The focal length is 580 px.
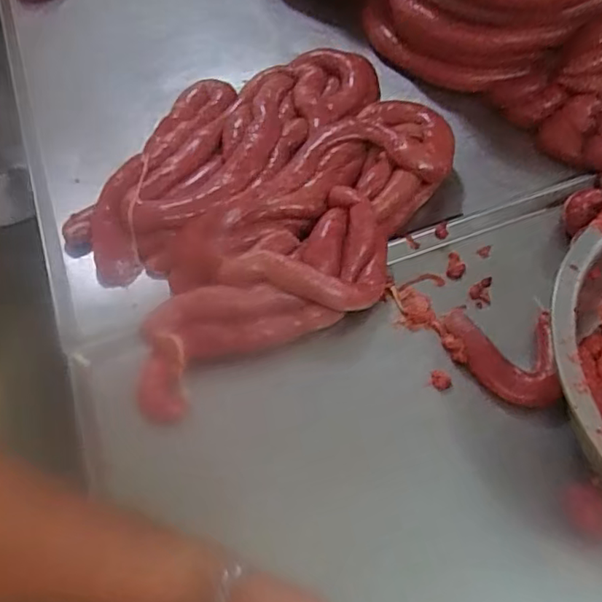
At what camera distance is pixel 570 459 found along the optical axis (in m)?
0.473

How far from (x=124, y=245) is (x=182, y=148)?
0.142 meters

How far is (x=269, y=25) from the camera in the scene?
3.054 feet

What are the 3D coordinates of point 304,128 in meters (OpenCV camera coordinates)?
(0.004, -0.207, 0.693)

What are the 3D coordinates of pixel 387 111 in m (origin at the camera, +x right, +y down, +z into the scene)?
(0.102, -0.223, 0.676)

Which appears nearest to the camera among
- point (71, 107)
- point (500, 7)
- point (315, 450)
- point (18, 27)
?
point (315, 450)

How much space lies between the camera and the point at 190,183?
66.3cm

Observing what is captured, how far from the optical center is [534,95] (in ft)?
2.290

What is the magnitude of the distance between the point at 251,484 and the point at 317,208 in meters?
0.287

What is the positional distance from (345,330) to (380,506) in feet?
0.549

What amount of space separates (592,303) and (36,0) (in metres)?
0.995

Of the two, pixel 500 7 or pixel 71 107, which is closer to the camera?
pixel 500 7

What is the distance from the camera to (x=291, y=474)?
19.13 inches

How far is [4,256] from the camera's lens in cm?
183.1

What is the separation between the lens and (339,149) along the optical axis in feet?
2.138

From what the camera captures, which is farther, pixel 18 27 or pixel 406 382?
pixel 18 27

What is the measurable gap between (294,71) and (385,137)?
198 mm

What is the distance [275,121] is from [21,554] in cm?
53.4

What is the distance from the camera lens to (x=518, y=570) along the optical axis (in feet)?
1.446

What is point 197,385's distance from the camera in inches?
20.74

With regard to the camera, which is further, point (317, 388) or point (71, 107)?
point (71, 107)

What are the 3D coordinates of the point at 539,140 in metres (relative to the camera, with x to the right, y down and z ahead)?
(0.288, -0.194, 0.695)

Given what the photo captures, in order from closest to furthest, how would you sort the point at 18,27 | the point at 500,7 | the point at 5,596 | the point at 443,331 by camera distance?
1. the point at 5,596
2. the point at 443,331
3. the point at 500,7
4. the point at 18,27
